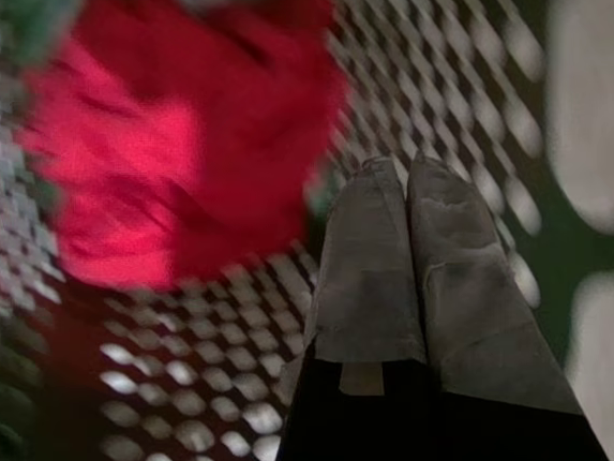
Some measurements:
Work out how far point [288, 146] is from the camera's viewpoint. Answer in mm. Answer in JSON.
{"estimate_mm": 473}
How far would I have to move to get from point [204, 162] to point [123, 120] in a straight line in mm? Answer in JSON.
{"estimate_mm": 57}
What is the distance between the camera and point [320, 29] in mm? Answer in JSON.
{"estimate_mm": 461}
How much distance separates the camera from point [84, 113] in mm? Answer in JSON.
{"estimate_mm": 449}
Can you estimate how far point [288, 146] is from point [320, 29] in mm? Answer in JSON.
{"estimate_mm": 82}
Is the gap between the camera and point [271, 189] smaller than 200 millimetres? Answer in JSON.
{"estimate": false}
depth from camera for point [204, 162]
Answer in mm. Answer in JSON.
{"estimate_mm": 457}
